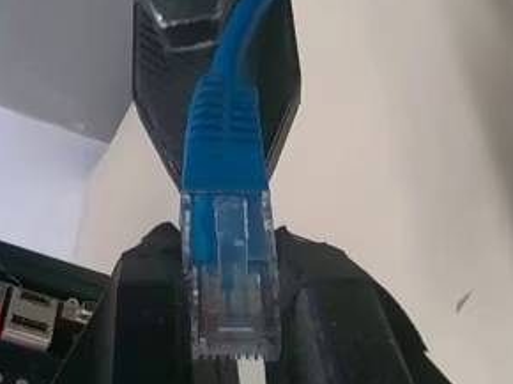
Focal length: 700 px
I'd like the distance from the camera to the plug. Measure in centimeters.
8.8 cm
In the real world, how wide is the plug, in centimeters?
1.1 cm
